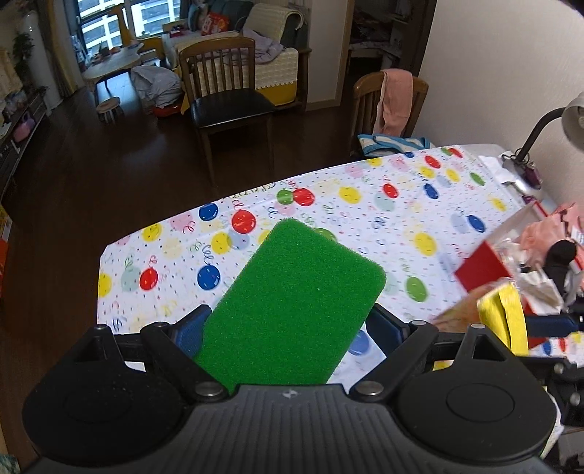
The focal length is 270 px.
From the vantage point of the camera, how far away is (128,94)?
7.907 feet

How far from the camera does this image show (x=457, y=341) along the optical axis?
0.274ft

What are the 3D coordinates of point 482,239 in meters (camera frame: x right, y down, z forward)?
(0.420, -0.009, 0.490)

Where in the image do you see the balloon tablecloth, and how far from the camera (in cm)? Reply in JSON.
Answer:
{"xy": [402, 204], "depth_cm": 53.1}

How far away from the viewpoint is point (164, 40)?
2.655 metres

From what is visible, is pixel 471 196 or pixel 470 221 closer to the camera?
pixel 470 221

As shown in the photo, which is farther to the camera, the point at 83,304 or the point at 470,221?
the point at 83,304

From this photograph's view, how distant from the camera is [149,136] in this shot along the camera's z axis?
73.90 inches

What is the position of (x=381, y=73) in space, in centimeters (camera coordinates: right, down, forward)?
(36.8, -68.2, 90.3)

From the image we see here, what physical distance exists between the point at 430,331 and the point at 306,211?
0.430 m

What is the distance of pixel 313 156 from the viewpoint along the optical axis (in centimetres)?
172.9

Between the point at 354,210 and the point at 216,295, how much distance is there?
0.976 ft

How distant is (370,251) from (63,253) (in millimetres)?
1723

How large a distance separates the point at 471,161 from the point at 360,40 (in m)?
2.956

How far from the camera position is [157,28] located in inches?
112.71

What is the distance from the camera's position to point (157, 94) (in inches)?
70.80

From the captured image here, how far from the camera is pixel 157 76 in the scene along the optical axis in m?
1.705

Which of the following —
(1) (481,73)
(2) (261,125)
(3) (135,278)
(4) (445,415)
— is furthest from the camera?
(2) (261,125)
